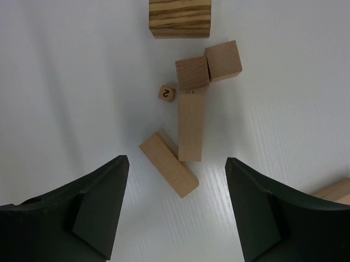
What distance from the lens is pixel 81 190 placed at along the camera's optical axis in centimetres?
8.9

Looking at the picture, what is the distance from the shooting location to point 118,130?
0.803 feet

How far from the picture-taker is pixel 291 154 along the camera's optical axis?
230mm

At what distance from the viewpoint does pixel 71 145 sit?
0.824 ft

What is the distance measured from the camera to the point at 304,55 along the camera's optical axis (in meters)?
0.22

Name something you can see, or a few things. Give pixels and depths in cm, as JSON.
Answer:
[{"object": "small die", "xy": [168, 93], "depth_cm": 22.2}, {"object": "angled bar", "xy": [168, 164], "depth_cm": 22.9}, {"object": "long bar", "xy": [191, 125], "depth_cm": 20.7}, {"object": "striped block", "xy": [179, 19], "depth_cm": 20.2}]

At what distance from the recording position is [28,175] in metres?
0.26

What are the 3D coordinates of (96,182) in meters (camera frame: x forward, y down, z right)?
(0.100, 0.023, -0.038)

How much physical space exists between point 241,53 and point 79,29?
0.591 feet

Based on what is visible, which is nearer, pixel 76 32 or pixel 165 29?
pixel 165 29

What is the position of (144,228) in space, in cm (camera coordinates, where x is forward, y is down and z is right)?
(25.2, 11.2, -4.0)

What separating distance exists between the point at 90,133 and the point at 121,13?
0.14m

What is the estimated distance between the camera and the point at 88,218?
3.60 inches

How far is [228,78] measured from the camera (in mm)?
229

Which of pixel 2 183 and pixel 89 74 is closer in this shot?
pixel 89 74

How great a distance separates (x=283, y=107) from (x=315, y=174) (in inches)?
3.17

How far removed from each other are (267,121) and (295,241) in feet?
0.59

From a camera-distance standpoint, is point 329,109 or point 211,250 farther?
point 211,250
